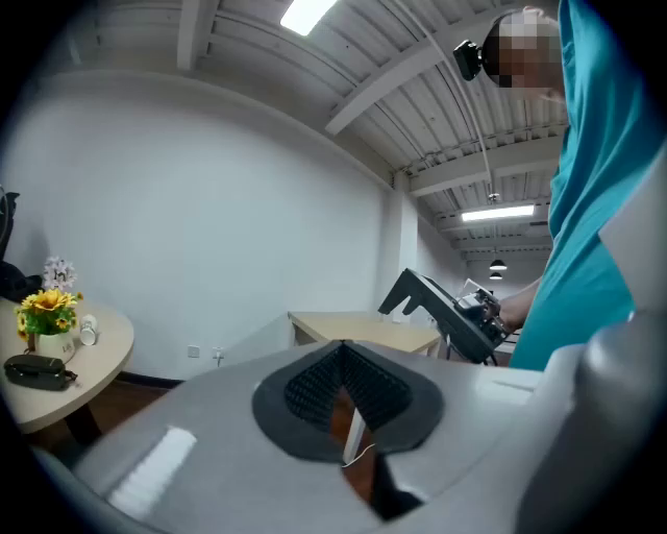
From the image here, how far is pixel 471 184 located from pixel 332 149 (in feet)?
7.179

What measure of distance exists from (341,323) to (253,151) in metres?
1.510

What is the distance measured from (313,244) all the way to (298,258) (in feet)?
0.617

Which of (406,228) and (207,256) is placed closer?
(207,256)

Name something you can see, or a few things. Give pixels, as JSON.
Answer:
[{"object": "strip light", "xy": [310, 13]}]

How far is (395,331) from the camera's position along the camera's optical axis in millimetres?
1023

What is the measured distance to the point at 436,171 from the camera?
5.575 feet

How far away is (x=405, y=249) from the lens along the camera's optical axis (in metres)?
1.956

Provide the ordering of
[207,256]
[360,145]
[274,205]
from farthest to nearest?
[360,145], [274,205], [207,256]

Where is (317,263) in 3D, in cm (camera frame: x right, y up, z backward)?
(-16.4, 2.4, -141.2)

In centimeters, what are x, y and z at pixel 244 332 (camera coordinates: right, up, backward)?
(-67.7, -49.3, -102.6)

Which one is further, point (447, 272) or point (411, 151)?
point (447, 272)

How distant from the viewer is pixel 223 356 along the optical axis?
3.018 feet

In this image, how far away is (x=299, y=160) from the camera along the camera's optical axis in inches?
50.19

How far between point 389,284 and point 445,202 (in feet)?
6.912

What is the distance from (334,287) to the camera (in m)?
1.528

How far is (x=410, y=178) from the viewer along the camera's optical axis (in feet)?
6.704

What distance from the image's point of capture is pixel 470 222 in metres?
2.621
